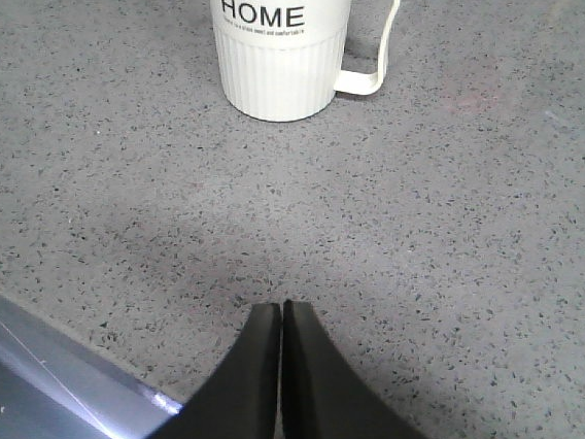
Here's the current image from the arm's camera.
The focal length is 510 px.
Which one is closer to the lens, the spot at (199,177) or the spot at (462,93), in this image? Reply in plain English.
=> Between the spot at (199,177) and the spot at (462,93), the one more in the foreground is the spot at (199,177).
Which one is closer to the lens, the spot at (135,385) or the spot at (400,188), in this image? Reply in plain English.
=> Between the spot at (135,385) and the spot at (400,188), the one more in the foreground is the spot at (135,385).
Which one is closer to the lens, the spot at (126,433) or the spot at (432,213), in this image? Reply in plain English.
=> Between the spot at (126,433) and the spot at (432,213), the one more in the foreground is the spot at (126,433).
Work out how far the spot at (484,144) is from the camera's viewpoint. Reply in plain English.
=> The picture puts the spot at (484,144) at a depth of 30.8 cm.
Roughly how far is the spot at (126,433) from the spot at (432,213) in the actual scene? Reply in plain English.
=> Going straight from the spot at (126,433) to the spot at (432,213) covers 18.3 cm.
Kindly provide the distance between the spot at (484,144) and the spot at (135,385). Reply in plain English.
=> The segment joining the spot at (484,144) and the spot at (135,385) has a length of 23.5 cm.
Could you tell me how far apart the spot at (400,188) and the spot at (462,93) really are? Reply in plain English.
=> The distance from the spot at (400,188) to the spot at (462,93) is 9.7 cm.
